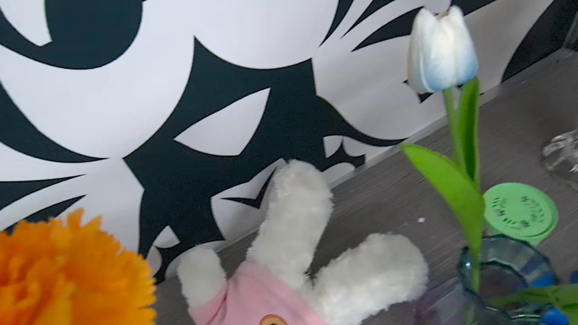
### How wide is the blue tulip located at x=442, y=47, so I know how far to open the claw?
Probably around 0.038 m.

